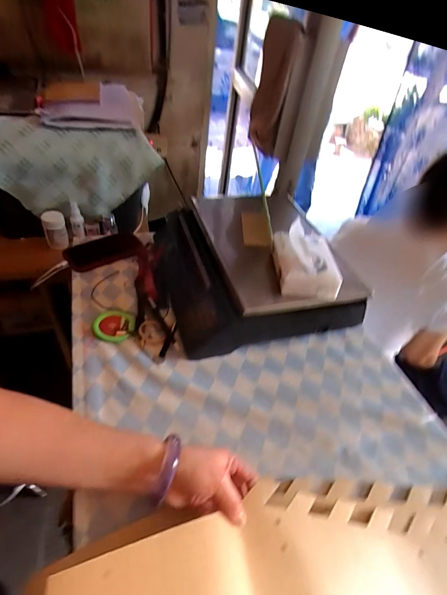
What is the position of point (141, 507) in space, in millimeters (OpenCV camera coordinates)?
(-94, 241, 378)

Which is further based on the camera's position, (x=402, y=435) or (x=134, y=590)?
(x=402, y=435)

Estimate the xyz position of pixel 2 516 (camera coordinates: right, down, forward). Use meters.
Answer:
(-0.678, 0.674, 1.005)

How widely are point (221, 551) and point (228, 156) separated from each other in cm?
135.1

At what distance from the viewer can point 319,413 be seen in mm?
506

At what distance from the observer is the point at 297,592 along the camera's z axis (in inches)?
12.28

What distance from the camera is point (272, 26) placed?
67.0 cm

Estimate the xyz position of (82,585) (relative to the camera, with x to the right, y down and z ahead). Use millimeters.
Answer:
(-113, 233, 264)

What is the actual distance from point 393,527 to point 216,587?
232 millimetres

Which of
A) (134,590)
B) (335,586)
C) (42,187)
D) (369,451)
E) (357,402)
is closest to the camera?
(134,590)

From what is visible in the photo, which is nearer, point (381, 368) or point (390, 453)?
point (390, 453)

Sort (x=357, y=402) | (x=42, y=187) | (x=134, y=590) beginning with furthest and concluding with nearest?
(x=42, y=187)
(x=357, y=402)
(x=134, y=590)

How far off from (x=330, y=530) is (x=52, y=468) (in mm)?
299

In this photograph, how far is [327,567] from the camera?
336 mm

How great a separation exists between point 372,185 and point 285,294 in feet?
5.41

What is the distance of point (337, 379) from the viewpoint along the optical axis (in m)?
0.56

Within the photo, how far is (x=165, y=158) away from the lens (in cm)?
134.4

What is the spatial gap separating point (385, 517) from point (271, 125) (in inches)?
30.30

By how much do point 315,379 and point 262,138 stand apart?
585 mm

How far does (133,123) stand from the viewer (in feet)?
3.02

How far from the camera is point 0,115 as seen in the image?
35.10 inches

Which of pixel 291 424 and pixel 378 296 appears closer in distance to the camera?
pixel 291 424

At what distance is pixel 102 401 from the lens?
1.534 ft
